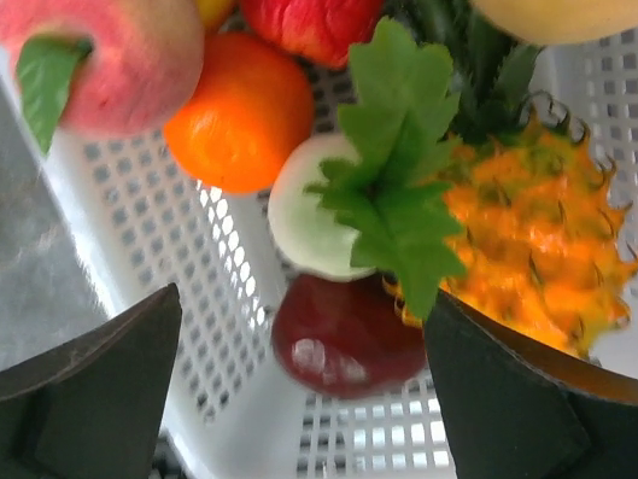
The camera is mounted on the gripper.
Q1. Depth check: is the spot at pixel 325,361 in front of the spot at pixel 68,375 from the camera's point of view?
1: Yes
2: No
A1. 2

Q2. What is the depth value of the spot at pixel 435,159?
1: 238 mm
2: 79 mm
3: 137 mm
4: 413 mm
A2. 3

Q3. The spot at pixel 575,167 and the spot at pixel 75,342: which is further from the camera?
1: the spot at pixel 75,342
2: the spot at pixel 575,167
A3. 2

